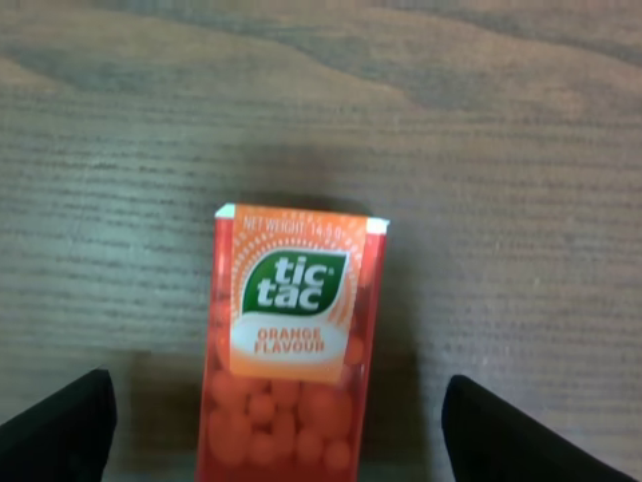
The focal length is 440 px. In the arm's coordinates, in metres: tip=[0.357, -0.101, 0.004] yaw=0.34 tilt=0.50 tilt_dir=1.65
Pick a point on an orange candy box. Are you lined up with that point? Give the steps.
Orange candy box: at (289, 342)
Where the gripper would land: (271, 402)
Error right in the picture ≈ 0.003 m
Error up in the picture ≈ 0.015 m
Picture right, in the arm's axes = (cos(yaw), sin(yaw)) = (cos(0.34), sin(0.34)) = (0.943, 0.333)
Picture up, in the arm's axes = (-sin(yaw), cos(yaw)) = (-0.333, 0.943)
Move = error right × picture right + error up × picture up = 0.003 × (0.943, 0.333) + 0.015 × (-0.333, 0.943) = (-0.002, 0.015) m
New position = tip + move = (0.357, -0.101) + (-0.002, 0.015) = (0.355, -0.086) m
Length of the move = √((-0.002)² + 0.015²) = 0.015 m
Lined up (within 0.02 m)? 0.015 < 0.02, so yes
